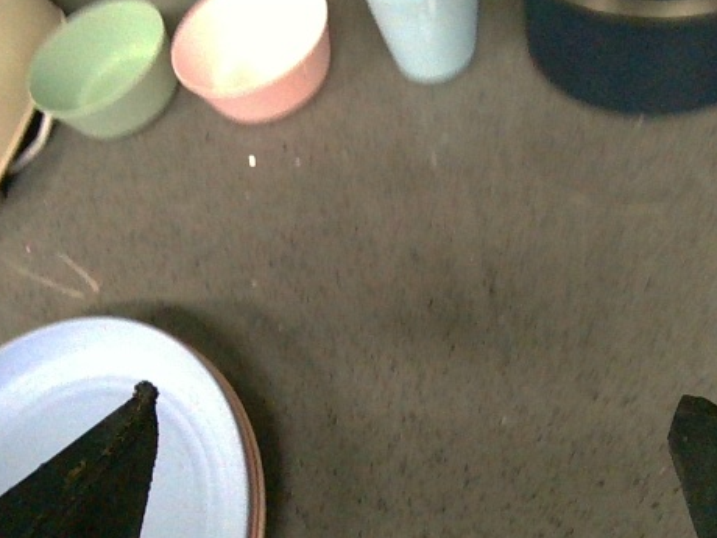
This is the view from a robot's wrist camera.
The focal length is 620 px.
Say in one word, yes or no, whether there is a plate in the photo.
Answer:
Yes
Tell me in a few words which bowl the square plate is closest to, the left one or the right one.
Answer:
The plate is round, not square; the left bowl.
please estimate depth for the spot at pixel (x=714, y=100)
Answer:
approx. 351 mm
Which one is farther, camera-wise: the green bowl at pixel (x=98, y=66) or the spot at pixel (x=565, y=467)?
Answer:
the green bowl at pixel (x=98, y=66)
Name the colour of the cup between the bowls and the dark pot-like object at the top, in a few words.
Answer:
Light blue
